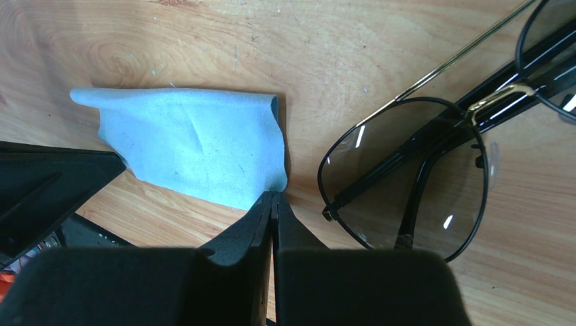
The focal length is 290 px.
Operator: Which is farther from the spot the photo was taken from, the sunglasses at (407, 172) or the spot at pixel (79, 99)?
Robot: The spot at pixel (79, 99).
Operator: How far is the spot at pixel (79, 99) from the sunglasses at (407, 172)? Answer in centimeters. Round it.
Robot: 19 centimeters.
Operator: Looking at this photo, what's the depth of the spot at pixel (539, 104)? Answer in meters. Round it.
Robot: 0.08 meters.
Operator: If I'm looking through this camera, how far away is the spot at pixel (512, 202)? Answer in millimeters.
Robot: 99 millimeters.
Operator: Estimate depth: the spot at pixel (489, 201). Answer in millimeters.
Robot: 103 millimeters.
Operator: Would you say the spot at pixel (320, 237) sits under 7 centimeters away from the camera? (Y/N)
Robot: N.
